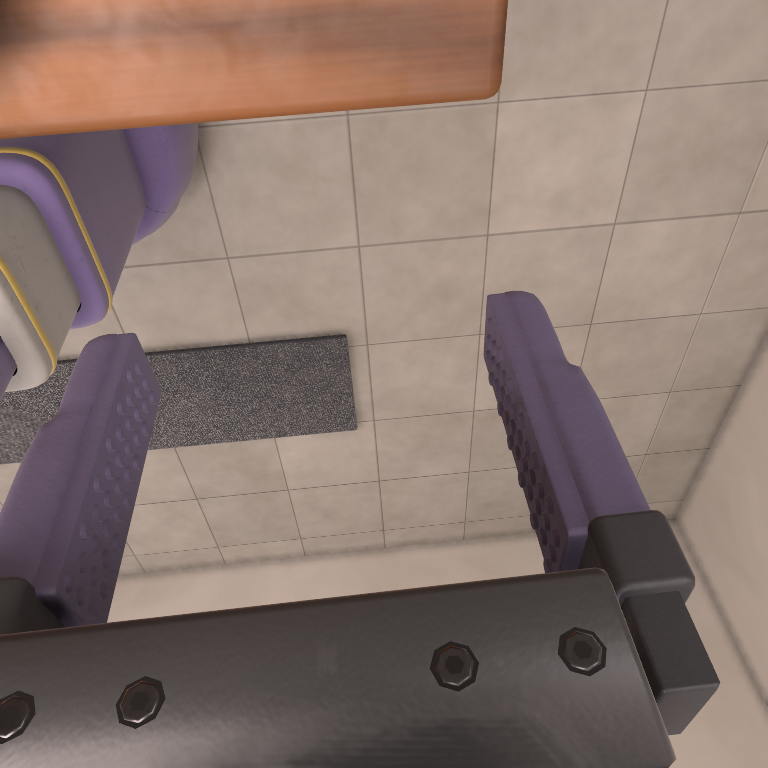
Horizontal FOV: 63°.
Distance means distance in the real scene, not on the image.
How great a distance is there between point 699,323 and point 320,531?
4.608ft

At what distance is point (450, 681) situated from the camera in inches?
2.43

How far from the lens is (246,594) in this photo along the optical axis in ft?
7.447

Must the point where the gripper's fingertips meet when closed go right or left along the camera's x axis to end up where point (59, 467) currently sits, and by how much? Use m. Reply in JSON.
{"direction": "left", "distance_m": 0.037}

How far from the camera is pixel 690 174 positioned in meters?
1.396

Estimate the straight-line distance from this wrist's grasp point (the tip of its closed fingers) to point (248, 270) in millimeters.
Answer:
1398

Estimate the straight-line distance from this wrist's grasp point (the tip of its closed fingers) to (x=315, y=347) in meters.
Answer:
1.511

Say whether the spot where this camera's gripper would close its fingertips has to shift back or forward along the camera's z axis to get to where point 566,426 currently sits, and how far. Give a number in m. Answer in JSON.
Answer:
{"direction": "back", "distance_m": 0.033}

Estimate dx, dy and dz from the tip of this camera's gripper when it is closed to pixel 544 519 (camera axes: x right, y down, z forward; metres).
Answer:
(0.038, 0.029, -0.035)

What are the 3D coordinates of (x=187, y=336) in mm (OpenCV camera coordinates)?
(-497, -120, 1591)

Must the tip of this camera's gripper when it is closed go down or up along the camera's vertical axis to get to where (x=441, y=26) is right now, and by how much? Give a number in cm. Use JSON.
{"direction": "up", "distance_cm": 21.8}

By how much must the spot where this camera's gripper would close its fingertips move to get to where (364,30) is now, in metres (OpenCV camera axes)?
(0.001, -0.214, 0.266)

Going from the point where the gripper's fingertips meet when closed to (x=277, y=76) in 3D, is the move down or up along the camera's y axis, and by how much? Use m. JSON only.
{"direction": "up", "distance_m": 0.192}

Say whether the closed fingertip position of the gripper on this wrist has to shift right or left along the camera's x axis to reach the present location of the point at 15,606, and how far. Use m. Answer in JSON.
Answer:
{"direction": "left", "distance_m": 0.033}

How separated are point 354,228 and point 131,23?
104.7 centimetres

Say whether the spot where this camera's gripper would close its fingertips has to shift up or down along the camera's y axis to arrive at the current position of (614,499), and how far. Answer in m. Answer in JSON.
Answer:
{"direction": "down", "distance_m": 0.024}

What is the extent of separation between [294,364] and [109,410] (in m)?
1.569

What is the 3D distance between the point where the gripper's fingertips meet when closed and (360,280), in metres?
1.409

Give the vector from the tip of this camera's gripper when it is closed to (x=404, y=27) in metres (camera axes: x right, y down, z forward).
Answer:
(0.027, -0.217, 0.267)

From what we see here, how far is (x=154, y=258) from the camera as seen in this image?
4.679 ft
